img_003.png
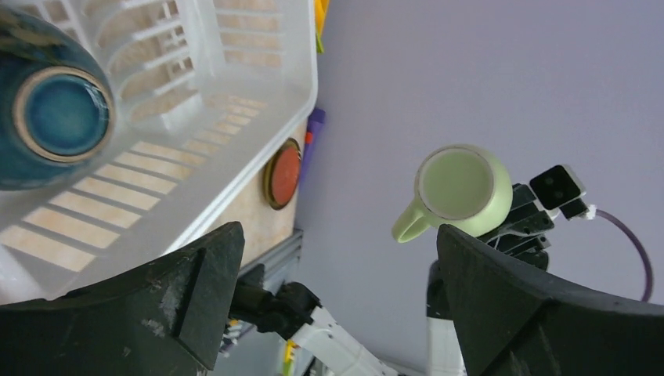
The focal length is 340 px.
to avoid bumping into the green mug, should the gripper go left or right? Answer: Left
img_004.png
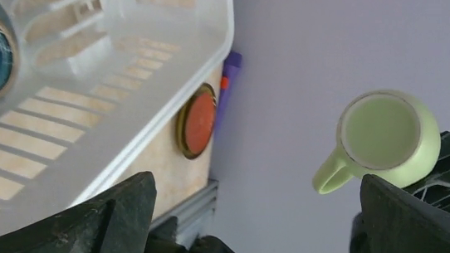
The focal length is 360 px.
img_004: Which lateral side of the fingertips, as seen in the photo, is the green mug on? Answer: Right
